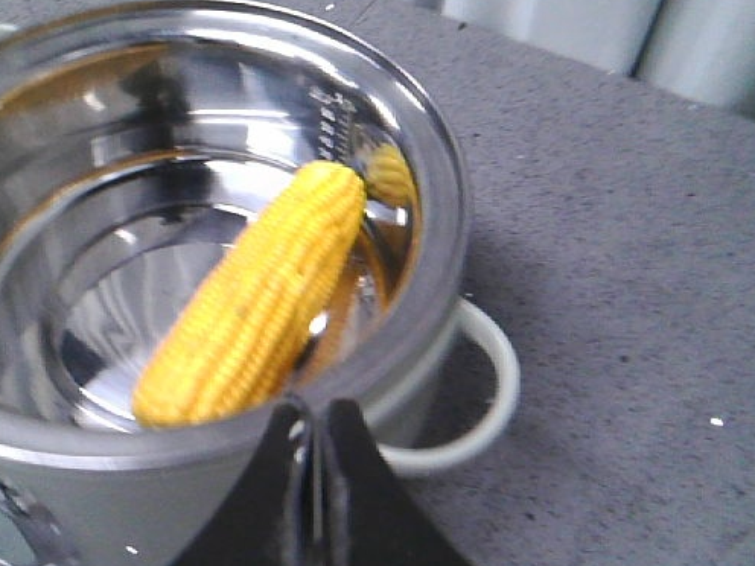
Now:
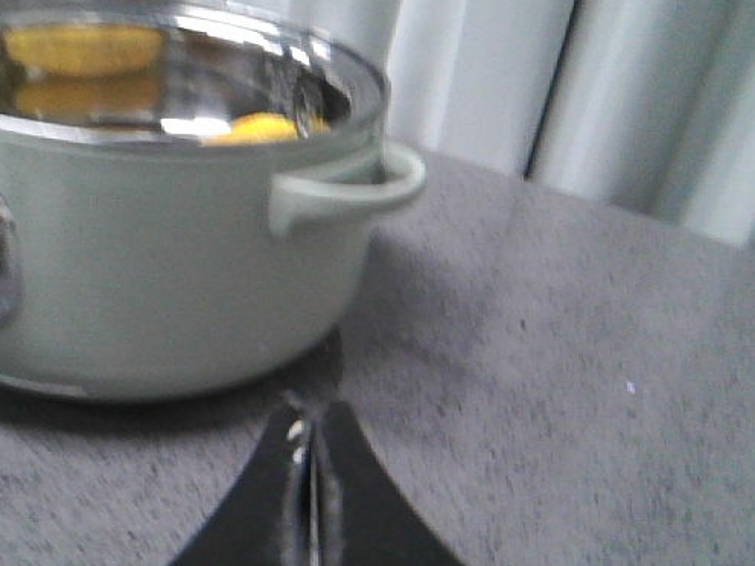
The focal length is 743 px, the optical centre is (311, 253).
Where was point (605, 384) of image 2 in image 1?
[714, 443]
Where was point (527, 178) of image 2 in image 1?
[635, 70]
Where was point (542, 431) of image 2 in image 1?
[641, 531]
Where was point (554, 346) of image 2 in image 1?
[659, 387]
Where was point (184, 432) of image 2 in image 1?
out of view
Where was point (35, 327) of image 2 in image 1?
[98, 565]
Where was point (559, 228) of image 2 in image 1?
[672, 171]
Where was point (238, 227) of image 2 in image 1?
hidden
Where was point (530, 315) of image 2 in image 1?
[632, 337]
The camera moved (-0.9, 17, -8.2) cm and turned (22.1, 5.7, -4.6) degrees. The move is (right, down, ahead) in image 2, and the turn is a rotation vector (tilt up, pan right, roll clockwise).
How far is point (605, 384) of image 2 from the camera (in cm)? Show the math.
Same point in image 1: (714, 443)
Lens distortion: small
With the camera's turn undone = (714, 443) rotated by (-22.1, -5.7, 4.6) degrees = (662, 817)
Disparity in y = 817 − 384 = 433 px
Pixels from centre = 817 − 253 = 564 px
Depth = (focal length × move down − pixels from centre × move ahead) / disparity = (743 × 17 − 564 × (-8.2)) / 433 = (12631 − (-4624.8)) / 433 = 17255.8 / 433 = 39.9 cm
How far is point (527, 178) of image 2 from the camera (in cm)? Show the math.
Same point in image 1: (635, 70)
Lens distortion: small
With the camera's turn undone = (635, 70) rotated by (-22.1, -5.7, 4.6) degrees = (548, 385)
Disparity in y = 385 − 178 = 207 px
Pixels from centre = 385 − 253 = 132 px
Depth = (focal length × move down − pixels from centre × move ahead) / disparity = (743 × 17 − 132 × (-8.2)) / 207 = (12631 − (-1082.4)) / 207 = 13713.4 / 207 = 66.2 cm
